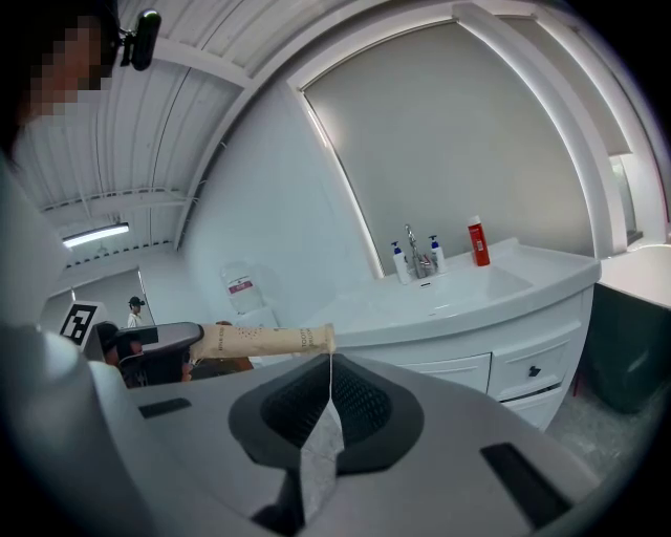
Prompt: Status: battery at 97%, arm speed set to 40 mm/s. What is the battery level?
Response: The battery level is 97%.

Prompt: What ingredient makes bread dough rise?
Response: Yeast.

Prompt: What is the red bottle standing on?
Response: The red bottle is standing on the white counter.

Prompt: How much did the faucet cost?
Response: Can't tell from the photo.

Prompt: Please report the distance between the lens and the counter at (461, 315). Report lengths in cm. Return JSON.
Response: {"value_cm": 30.6}

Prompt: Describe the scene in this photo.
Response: This is a wide-angle view of a bathroom-like setup with a white vanity counter, a sink and a large mirror-like panel above it. A few bottles stand near the faucet, and part of a grey gripper fills the foreground. The ceiling is white and ribbed, with a bright strip light, and a person stands in the background.

